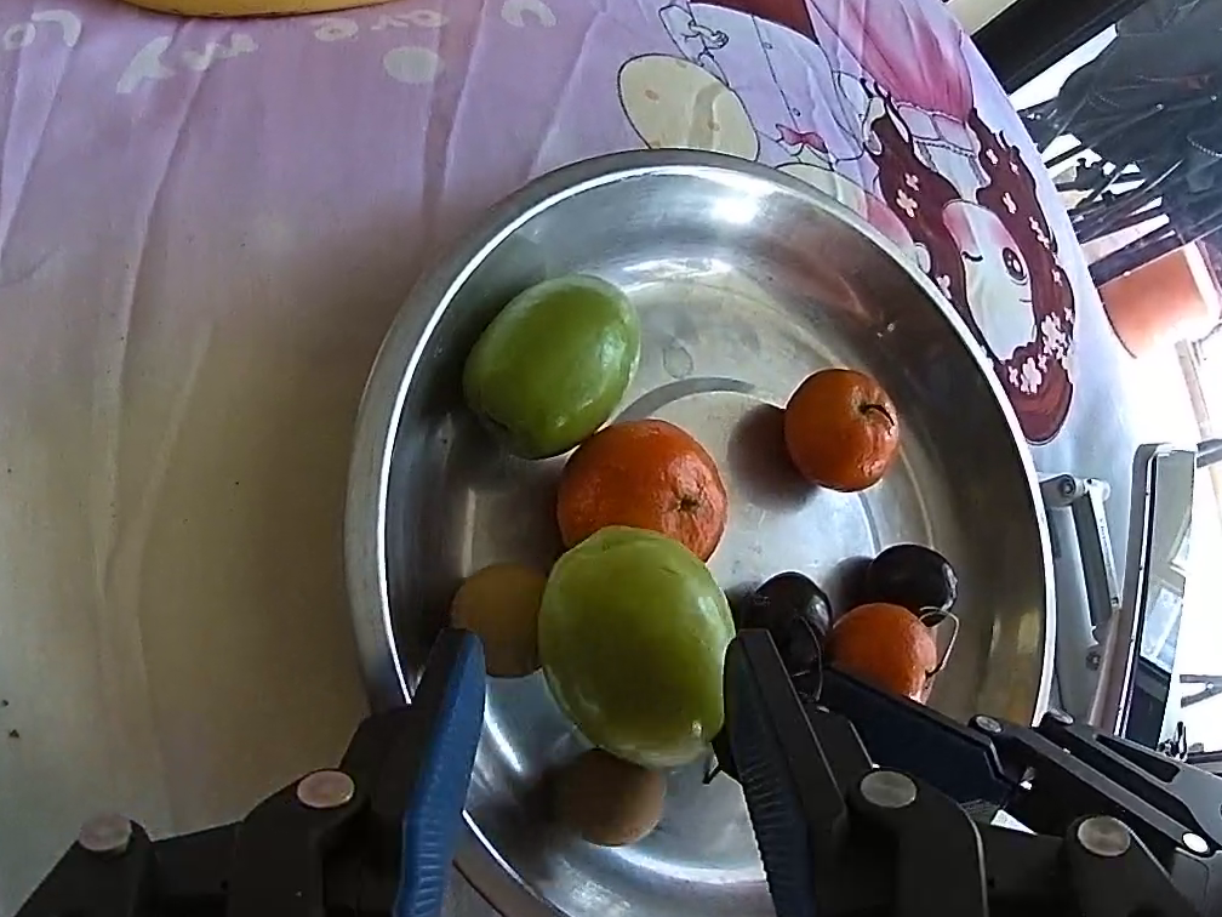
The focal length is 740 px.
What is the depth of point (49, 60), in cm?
14.7
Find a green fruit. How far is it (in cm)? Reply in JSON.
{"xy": [638, 625], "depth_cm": 13.5}
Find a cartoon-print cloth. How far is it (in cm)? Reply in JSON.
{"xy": [18, 285], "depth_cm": 13.7}
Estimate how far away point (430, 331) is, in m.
0.153
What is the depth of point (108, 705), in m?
0.126
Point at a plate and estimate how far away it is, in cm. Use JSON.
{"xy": [753, 280], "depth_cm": 23.8}
